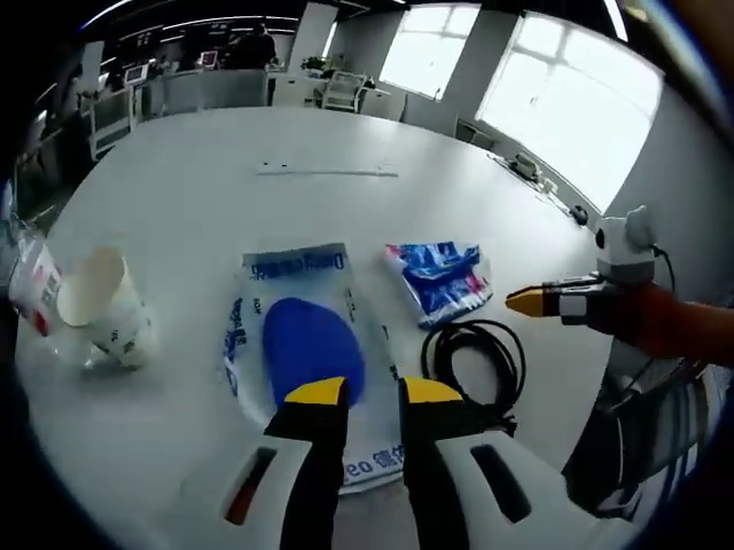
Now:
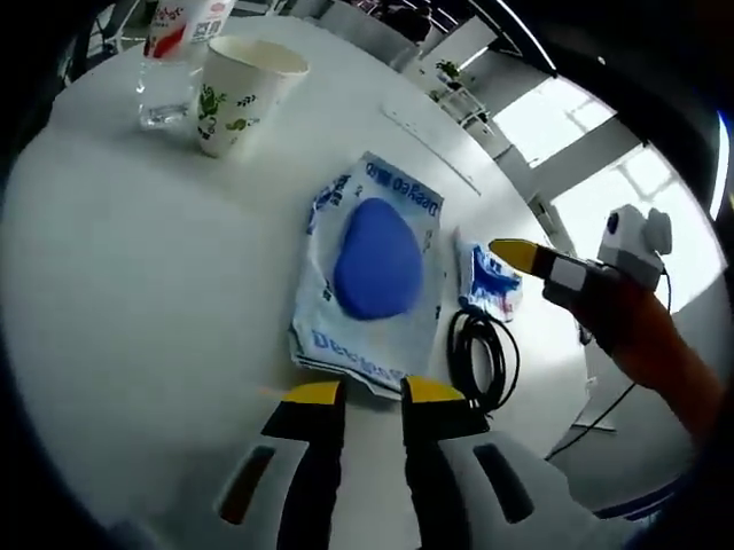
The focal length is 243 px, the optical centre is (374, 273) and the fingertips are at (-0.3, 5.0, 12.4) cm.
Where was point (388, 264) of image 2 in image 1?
[319, 359]
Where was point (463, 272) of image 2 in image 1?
[408, 299]
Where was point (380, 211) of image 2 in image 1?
[286, 311]
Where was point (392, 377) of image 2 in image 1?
[376, 464]
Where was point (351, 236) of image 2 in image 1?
[272, 359]
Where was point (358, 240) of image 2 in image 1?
[280, 358]
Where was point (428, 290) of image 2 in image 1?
[372, 362]
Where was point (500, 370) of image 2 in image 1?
[509, 370]
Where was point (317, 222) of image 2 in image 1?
[237, 378]
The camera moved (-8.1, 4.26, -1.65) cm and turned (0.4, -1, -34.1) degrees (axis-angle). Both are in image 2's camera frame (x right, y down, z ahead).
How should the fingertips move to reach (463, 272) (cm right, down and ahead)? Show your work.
In image 1: (408, 299)
Lens distortion: too large to triangulate
Depth ≈ 25.6 cm
Right of the camera ≈ 9.9 cm
Down from the camera ≈ -0.1 cm
Offset = (right, down, depth) − fingertips = (9.9, -0.1, 25.6) − (-0.3, 5.0, 12.4) = (10.2, -5.1, 13.2) cm
Between the fingers? no
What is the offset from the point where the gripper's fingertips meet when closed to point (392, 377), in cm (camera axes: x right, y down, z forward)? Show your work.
In image 1: (376, 464)
Lens distortion: too large to triangulate
Depth ≈ 14.1 cm
Right of the camera ≈ 1.2 cm
Down from the camera ≈ 6.5 cm
Offset = (right, down, depth) − fingertips = (1.2, 6.5, 14.1) − (-0.3, 5.0, 12.4) = (1.5, 1.5, 1.7) cm
Between the fingers? no
